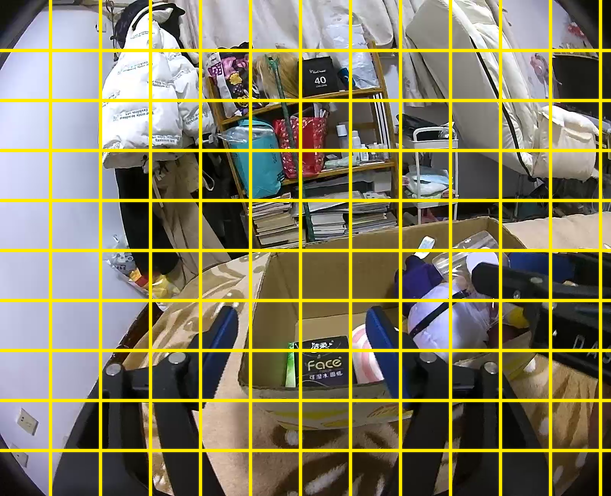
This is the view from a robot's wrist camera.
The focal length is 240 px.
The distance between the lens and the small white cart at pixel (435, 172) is 0.877 m.
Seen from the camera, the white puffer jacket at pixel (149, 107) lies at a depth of 0.504 m.
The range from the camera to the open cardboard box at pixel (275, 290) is 0.217 m.
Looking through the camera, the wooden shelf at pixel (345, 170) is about 0.924 m away.
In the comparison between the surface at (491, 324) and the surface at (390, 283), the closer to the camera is the surface at (491, 324).
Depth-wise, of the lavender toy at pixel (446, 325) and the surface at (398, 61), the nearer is the lavender toy at pixel (446, 325).
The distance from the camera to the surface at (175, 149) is 0.728 m.
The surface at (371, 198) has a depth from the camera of 1.021 m.
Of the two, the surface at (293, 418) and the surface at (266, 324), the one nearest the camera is the surface at (293, 418).
